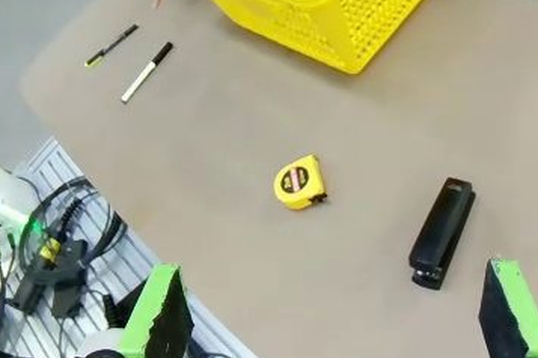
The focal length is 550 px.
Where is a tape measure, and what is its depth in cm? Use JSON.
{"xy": [299, 187], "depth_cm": 65.8}
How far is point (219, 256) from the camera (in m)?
0.662
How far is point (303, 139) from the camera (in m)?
0.728
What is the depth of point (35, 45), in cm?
289.9
